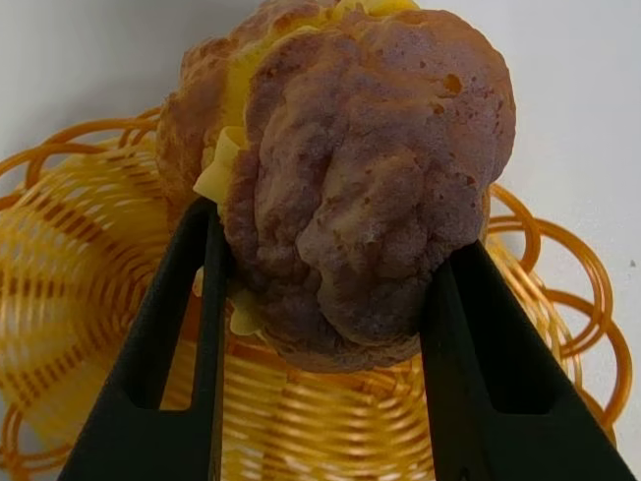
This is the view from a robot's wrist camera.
### Looking at this photo, what's the depth of the spot at x=15, y=243?
17.4 centimetres.

### Depth of the spot at x=287, y=130 from the viewer?
10.3 centimetres.

### Roughly how far is the spot at x=254, y=129 from the spot at x=537, y=74 in the actual scene?
15.9 centimetres.

### 29 centimetres: is the spot at x=10, y=277 farther than that from the camera?
No.

### Compute the depth of the spot at x=164, y=453 in camera coordinates.
7.0 centimetres.

